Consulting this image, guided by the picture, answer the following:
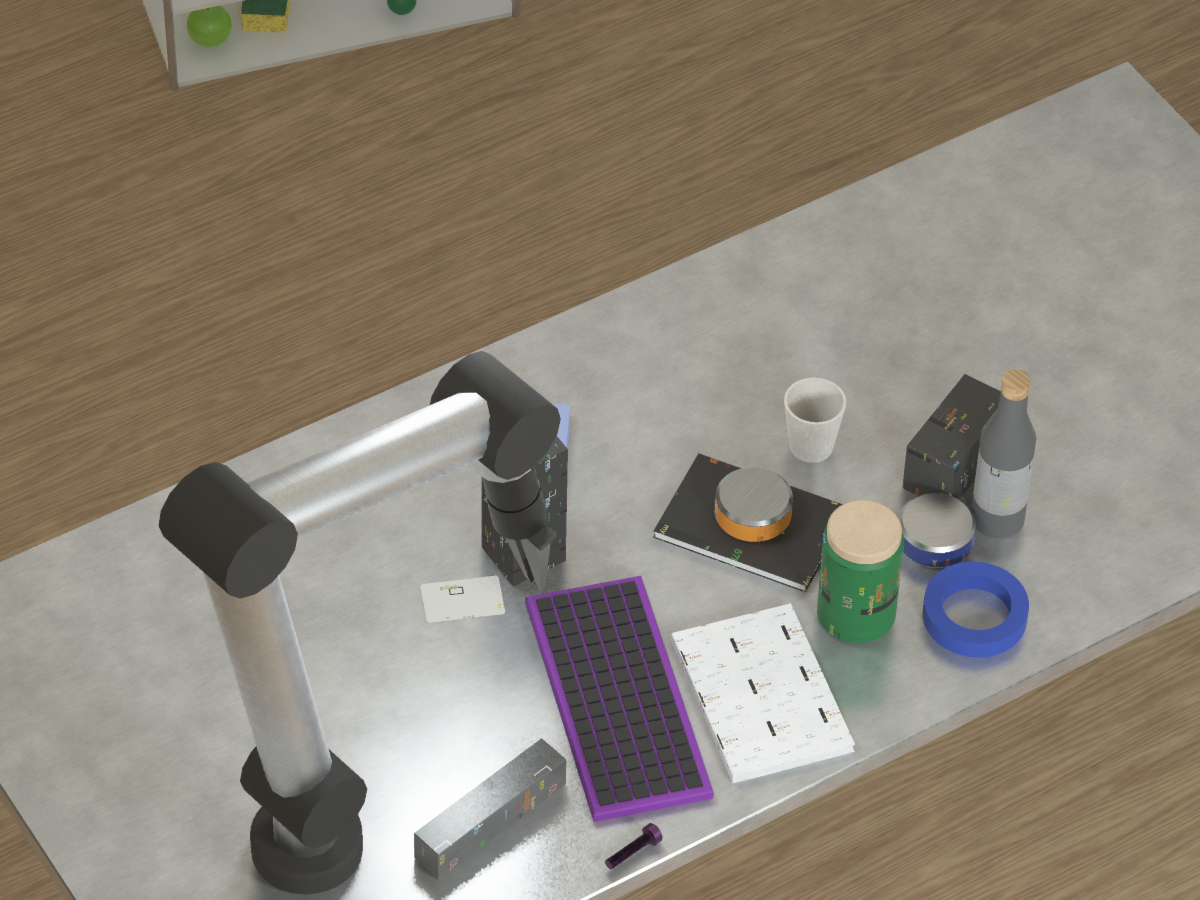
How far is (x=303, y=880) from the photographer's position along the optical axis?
457.8cm

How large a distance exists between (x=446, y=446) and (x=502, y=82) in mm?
2059

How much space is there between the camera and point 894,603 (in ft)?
15.763

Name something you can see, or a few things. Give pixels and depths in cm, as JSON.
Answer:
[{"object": "keyboard", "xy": [618, 699], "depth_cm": 475.1}, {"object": "box", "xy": [950, 441], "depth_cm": 491.9}]

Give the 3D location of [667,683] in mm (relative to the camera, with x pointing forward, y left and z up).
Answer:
(4767, -72, -249)

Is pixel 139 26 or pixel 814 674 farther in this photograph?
pixel 139 26

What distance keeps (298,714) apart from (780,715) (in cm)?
60.6

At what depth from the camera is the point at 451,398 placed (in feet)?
14.268

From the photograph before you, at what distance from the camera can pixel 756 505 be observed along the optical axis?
4.891 m

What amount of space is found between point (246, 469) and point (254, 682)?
68.3 centimetres

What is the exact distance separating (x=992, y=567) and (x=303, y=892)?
0.849m

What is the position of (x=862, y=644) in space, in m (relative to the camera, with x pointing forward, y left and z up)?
(4.827, -0.284, -0.210)

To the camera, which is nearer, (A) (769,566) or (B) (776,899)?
(A) (769,566)

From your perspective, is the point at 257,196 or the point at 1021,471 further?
the point at 257,196

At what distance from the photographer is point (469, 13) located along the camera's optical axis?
6.375m

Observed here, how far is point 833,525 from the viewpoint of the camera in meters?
4.740

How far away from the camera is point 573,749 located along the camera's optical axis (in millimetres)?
4713

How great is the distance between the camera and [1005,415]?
479.6 cm
